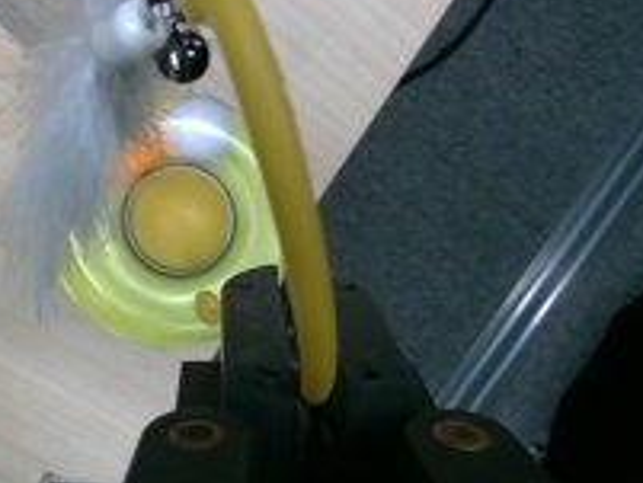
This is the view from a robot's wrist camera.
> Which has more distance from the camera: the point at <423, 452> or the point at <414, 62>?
The point at <414, 62> is farther.
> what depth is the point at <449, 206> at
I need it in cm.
About 118.7 cm.
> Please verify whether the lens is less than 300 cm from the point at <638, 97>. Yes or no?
yes
